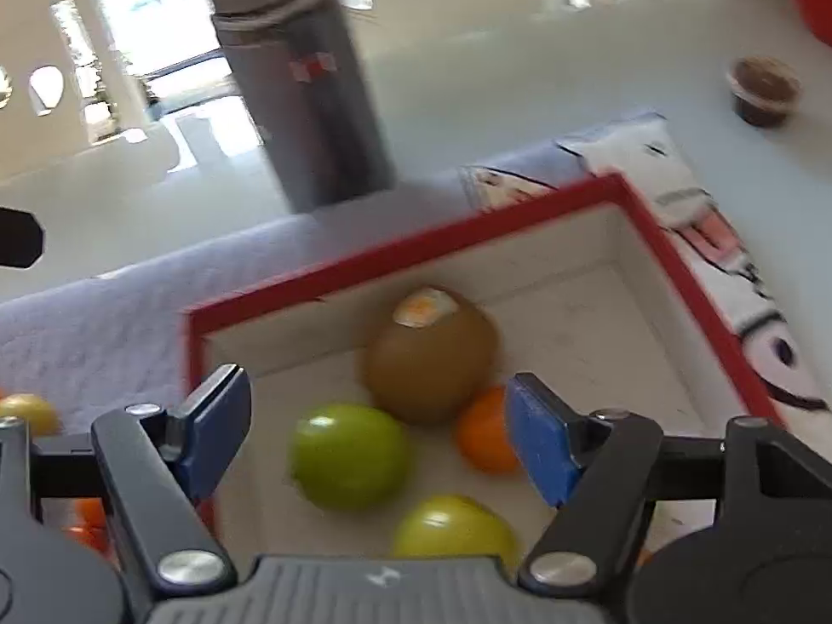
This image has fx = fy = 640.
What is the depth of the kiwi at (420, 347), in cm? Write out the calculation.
Physical size ≈ 5.3 cm
Edge pixels: (388, 312), (469, 401)
Apparent size = √((469 - 388)² + (401 - 312)²) = 120 px
Depth = focal length × physical size / apparent size = 640 × 5.3 / 120 = 28.3 cm
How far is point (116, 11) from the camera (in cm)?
177.7
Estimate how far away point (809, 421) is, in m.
0.236
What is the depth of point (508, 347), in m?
0.309
